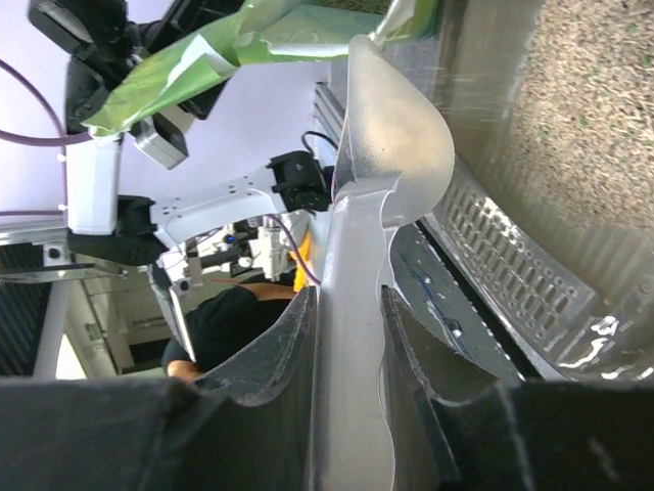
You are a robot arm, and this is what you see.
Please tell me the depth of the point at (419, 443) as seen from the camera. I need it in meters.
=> 0.063 m
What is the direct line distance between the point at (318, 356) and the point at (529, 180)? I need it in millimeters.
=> 309 mm
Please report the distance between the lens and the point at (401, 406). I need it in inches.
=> 3.4 in
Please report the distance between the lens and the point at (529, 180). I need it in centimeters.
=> 36.3 cm
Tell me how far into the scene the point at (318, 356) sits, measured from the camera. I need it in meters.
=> 0.123 m
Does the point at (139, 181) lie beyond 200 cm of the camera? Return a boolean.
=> False
